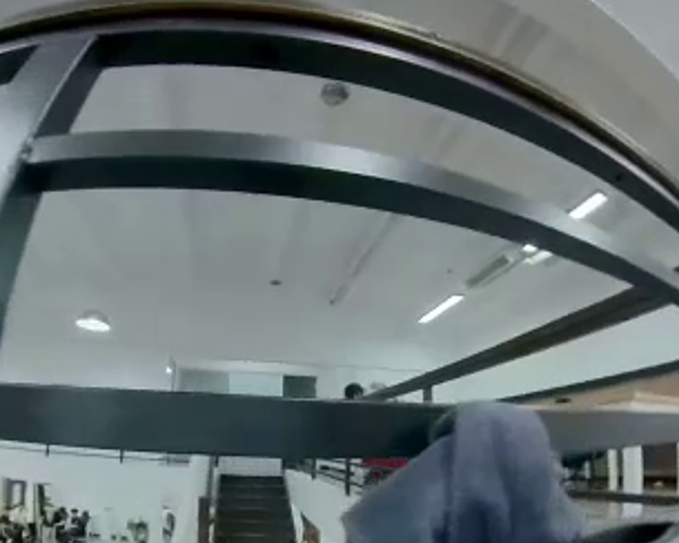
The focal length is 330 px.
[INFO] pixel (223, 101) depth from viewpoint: 3.34 m.
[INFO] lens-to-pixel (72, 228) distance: 4.44 m.
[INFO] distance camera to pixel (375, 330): 7.28 m.
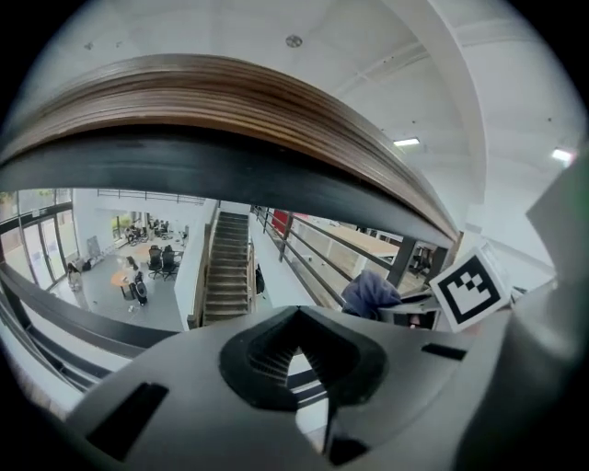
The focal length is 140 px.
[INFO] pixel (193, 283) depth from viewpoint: 2.64 m.
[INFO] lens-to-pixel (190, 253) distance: 2.43 m.
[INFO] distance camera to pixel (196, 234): 2.82 m.
